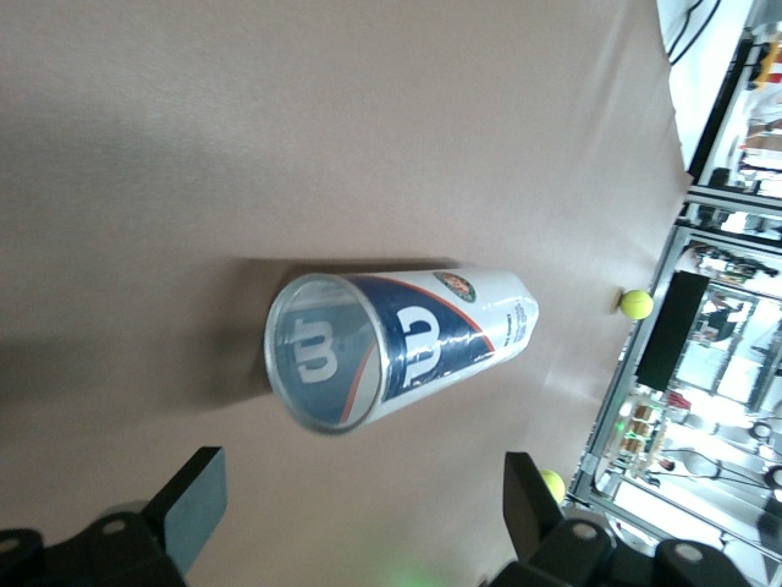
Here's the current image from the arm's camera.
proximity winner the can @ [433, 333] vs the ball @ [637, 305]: the can
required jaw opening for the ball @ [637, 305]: 7.0cm
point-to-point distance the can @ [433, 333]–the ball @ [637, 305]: 99.5cm
